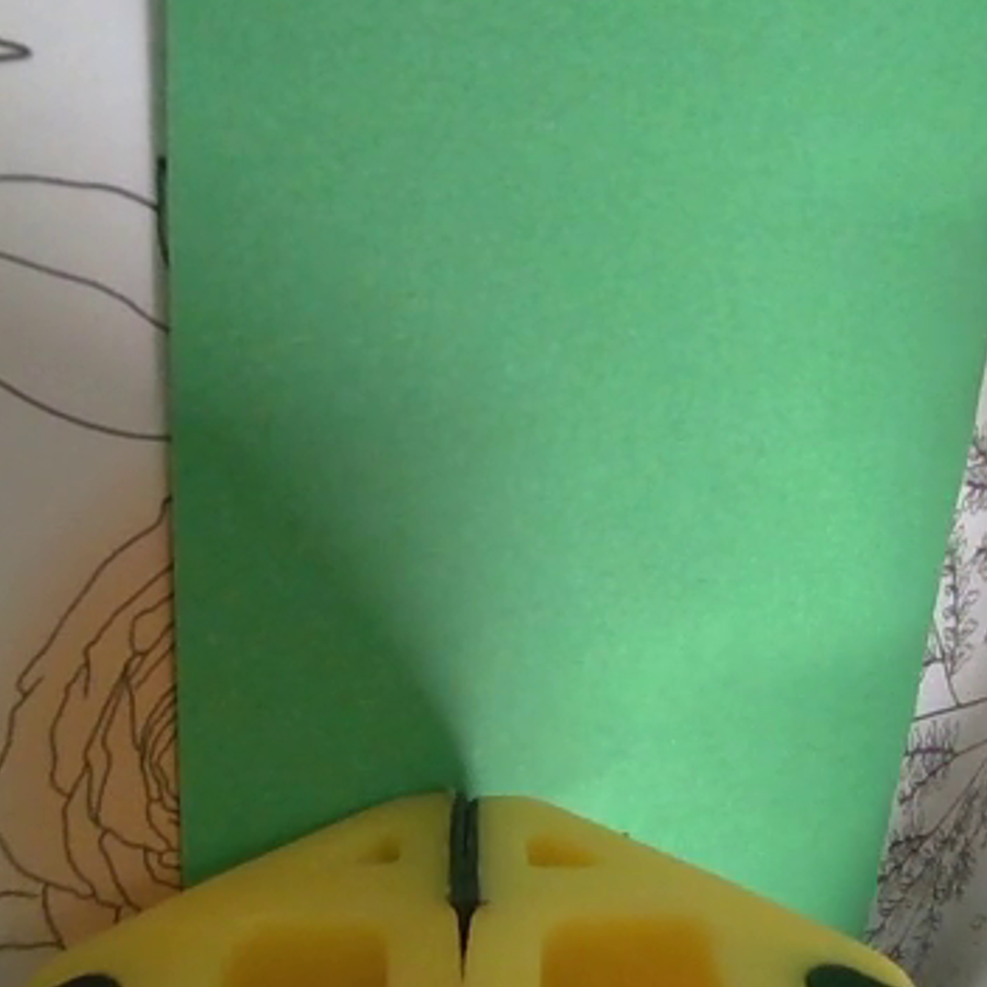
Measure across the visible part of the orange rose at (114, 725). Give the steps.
Physical span ~ 1.1 cm
Opposite edges: (11, 727), (176, 724)
Apparent span = sqrt((176 - 11)**2 + (727 - 724)**2) = 165 px
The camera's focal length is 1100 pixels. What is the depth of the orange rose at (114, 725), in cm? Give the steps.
Depth = focal length * physical span / apparent span = 1100 * 1.1 / 165 = 7.3 cm
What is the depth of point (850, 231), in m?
0.11
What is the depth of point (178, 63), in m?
0.06
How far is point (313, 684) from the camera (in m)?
0.08
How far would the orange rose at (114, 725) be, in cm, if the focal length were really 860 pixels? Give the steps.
Depth = focal length * physical span / apparent span = 860 * 1.1 / 165 = 5.7 cm
